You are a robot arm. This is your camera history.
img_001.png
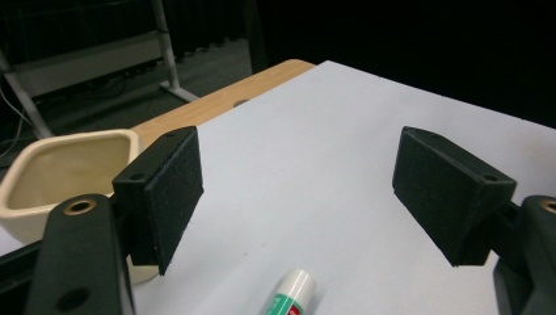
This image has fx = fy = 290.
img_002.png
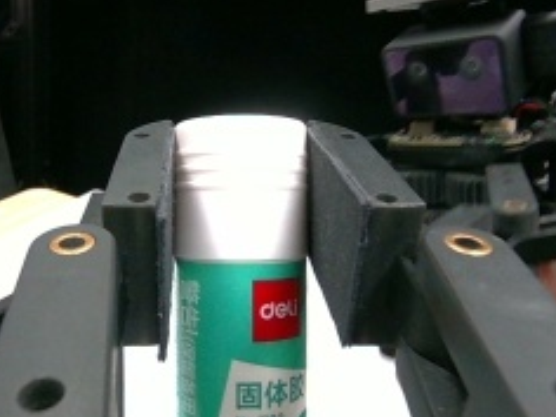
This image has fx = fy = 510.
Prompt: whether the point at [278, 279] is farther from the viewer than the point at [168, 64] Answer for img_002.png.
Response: No.

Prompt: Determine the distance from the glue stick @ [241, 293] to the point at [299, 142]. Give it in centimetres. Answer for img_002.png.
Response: 3.1cm.

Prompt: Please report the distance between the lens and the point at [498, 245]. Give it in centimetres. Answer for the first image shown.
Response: 7.5cm.

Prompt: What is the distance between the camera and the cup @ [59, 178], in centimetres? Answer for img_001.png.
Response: 23.5cm.

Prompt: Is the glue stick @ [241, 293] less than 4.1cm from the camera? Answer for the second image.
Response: No.

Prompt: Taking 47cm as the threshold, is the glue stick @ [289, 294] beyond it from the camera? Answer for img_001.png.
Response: No.

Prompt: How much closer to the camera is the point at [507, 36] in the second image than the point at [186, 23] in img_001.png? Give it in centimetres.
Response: 200.9cm.

